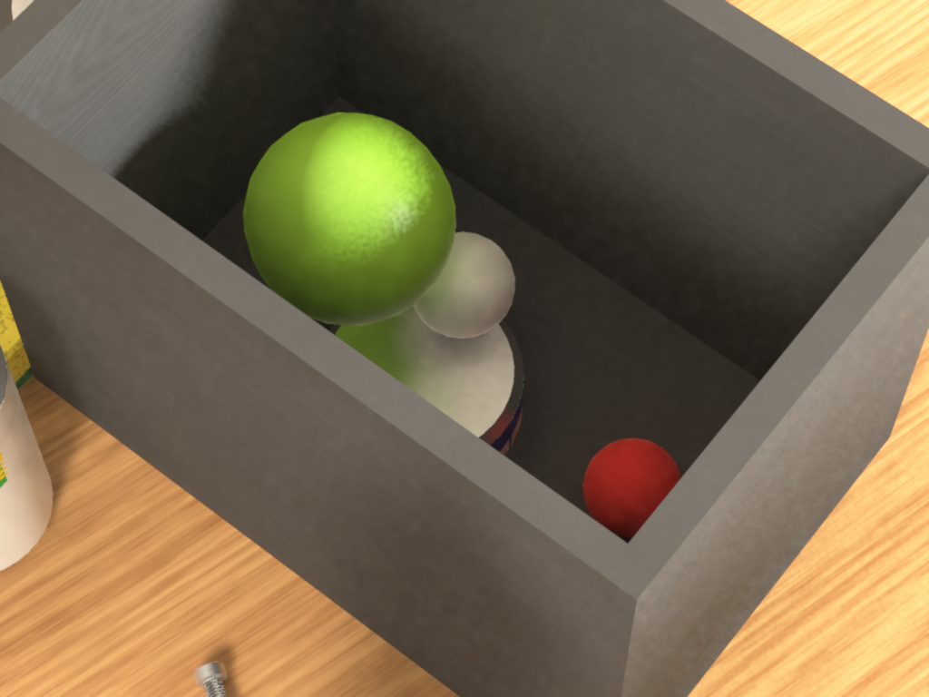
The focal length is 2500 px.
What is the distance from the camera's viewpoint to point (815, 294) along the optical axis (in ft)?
3.161

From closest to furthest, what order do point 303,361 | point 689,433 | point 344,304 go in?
point 303,361 < point 344,304 < point 689,433

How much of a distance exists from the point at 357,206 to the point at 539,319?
15.8 centimetres

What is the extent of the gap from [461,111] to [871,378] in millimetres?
231

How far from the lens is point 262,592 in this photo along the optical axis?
101.2cm

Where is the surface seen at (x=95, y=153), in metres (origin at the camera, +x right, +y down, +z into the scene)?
(-0.141, -0.074, 0.953)

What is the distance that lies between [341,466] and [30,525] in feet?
0.617

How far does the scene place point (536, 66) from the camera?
974 mm

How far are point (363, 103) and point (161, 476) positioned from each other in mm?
193

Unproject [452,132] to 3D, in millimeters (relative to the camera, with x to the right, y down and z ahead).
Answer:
(-5, -92, 1067)

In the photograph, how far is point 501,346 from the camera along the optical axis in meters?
1.019

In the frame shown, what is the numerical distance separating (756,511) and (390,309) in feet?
0.568

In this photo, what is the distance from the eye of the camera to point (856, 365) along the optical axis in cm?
86.4

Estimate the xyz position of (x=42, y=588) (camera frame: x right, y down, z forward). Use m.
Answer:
(-0.171, 0.097, 1.013)

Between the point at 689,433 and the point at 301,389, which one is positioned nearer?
the point at 301,389

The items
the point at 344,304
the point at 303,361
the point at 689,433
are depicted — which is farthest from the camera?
the point at 689,433

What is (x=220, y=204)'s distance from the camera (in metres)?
1.077

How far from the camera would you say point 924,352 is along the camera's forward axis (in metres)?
1.060

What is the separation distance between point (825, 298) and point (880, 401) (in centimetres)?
4.5

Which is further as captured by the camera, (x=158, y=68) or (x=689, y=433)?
(x=689, y=433)

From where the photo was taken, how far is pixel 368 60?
1.068 metres

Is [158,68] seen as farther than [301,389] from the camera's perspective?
Yes

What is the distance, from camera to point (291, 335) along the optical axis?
0.817 metres
